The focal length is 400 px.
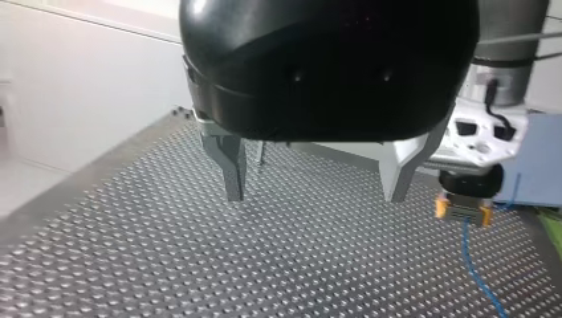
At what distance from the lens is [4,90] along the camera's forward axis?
1667 millimetres

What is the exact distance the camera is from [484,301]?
1.838 ft

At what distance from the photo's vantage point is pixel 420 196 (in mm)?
795

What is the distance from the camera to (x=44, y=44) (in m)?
1.514

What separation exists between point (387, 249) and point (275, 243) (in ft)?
0.585

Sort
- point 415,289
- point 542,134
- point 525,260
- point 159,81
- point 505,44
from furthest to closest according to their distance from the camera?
point 159,81 > point 542,134 > point 525,260 > point 415,289 > point 505,44

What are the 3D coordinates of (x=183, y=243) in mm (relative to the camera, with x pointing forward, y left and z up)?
(553, 140, -98)

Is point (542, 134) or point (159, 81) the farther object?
point (159, 81)

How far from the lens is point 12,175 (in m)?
1.747

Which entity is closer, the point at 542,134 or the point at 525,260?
the point at 525,260

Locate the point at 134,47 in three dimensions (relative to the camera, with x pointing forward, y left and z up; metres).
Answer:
(1.422, 0.531, 0.438)

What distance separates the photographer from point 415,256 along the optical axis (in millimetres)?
622

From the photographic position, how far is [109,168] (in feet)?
2.225

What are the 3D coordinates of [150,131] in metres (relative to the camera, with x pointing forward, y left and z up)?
(0.824, 0.276, 0.081)

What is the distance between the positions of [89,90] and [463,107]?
149.8 centimetres

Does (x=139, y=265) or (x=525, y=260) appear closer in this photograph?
(x=139, y=265)

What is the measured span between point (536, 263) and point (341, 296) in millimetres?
372

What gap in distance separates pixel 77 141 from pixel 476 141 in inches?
65.58

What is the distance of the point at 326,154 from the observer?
0.884m

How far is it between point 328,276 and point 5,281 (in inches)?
15.04

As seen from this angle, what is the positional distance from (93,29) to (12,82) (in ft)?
1.616

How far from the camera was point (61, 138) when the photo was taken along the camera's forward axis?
1.698 metres

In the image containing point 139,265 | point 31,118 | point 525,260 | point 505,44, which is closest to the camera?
point 505,44
